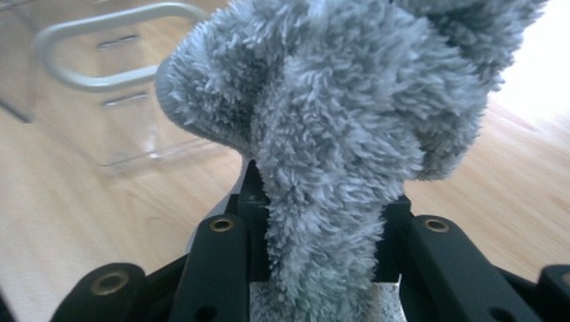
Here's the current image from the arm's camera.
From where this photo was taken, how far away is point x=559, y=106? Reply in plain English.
The depth is 0.269 m.
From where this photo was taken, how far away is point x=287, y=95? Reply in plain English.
The depth is 0.067 m.
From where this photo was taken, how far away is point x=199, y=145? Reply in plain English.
The depth is 0.249 m.
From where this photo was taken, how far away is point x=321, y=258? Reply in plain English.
The depth is 0.072 m.
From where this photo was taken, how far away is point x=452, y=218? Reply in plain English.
The depth is 0.221 m.
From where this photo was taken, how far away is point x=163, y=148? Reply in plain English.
The depth is 0.249 m.
